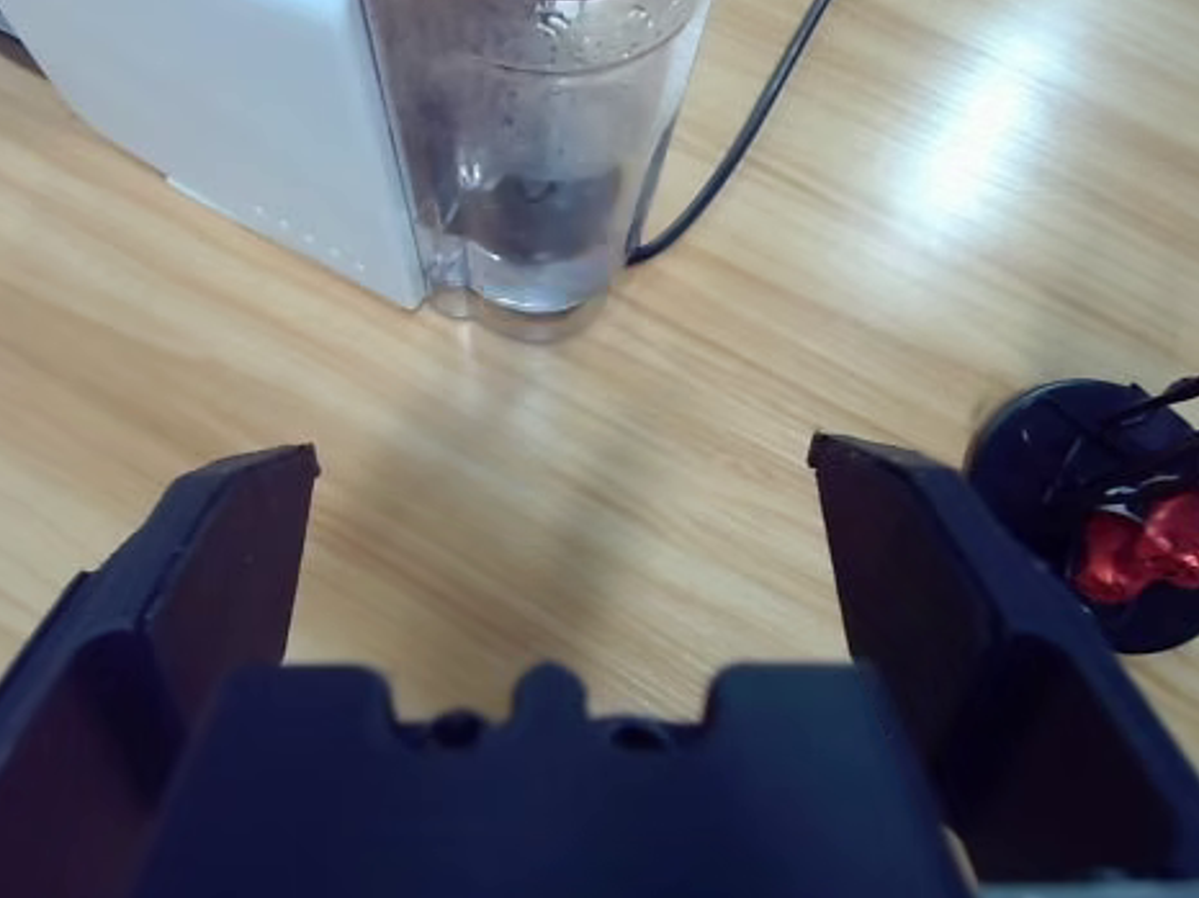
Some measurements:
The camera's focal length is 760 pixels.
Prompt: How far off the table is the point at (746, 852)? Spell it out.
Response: Nine inches.

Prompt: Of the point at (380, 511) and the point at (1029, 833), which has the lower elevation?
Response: The point at (380, 511).

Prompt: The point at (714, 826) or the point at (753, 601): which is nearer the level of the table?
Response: The point at (753, 601).

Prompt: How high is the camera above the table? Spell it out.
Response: Eleven inches.

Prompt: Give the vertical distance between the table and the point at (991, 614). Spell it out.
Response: Eight inches.

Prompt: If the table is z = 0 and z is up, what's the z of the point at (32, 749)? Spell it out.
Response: Nine inches.

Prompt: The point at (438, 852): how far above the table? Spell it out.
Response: Nine inches.

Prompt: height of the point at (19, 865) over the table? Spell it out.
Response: Nine inches.

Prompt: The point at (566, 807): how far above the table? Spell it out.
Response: Nine inches.

